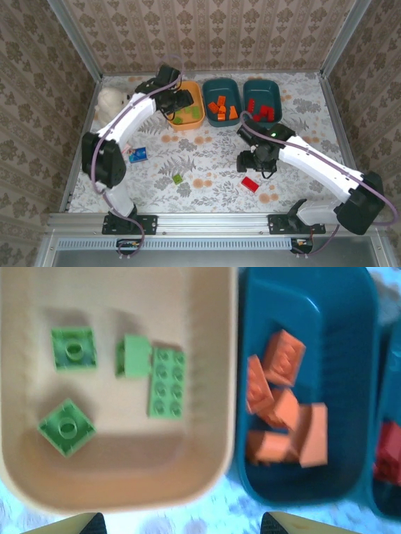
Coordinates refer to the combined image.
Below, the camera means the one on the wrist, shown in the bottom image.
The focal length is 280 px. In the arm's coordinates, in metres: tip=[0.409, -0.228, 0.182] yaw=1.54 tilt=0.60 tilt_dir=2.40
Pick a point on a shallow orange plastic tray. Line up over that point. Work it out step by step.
Shallow orange plastic tray: pixel (112, 498)
Going straight down, the gripper lands at: (107, 464)
Error right in the image ≈ -0.003 m
Error up in the image ≈ -0.019 m
Image right, in the arm's axes = (cos(yaw), sin(yaw)) = (cos(1.54), sin(1.54)) = (0.031, 1.000)
Image up, in the arm's axes = (-sin(yaw), cos(yaw)) = (-1.000, 0.031)
Move = error right × image right + error up × image up = -0.003 × (0.031, 1.000) + (-0.019) × (-1.000, 0.031) = (0.019, -0.004) m
Target = tip + move = (0.409, -0.228) + (0.019, -0.004) = (0.428, -0.232) m
Distance to move = √(0.019² + (-0.004)²) = 0.019 m
Lined up before moving (within 0.02 m)? 0.019 < 0.02, so yes
